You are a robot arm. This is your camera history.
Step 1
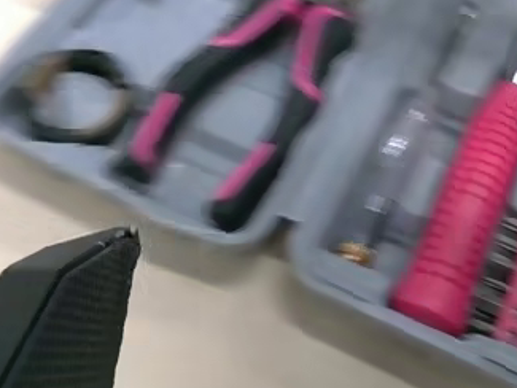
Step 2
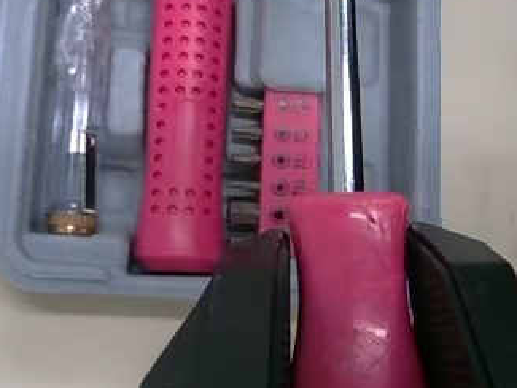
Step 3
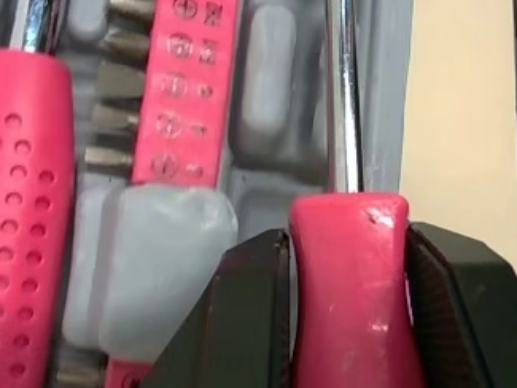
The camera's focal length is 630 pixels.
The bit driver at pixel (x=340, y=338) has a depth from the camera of 8.1 cm.
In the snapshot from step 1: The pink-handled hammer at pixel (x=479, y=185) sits 20.5 cm from the camera.
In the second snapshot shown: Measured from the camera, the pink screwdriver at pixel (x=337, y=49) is 10.8 cm away.
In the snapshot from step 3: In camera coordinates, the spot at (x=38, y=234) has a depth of 11.1 cm.
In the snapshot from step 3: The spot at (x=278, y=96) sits 12.3 cm from the camera.
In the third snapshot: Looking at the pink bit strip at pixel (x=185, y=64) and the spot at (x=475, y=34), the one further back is the spot at (x=475, y=34).
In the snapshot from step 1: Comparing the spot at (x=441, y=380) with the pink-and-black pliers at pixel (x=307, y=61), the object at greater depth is the pink-and-black pliers at pixel (x=307, y=61).
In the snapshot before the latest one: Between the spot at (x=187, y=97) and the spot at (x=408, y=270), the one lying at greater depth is the spot at (x=187, y=97).
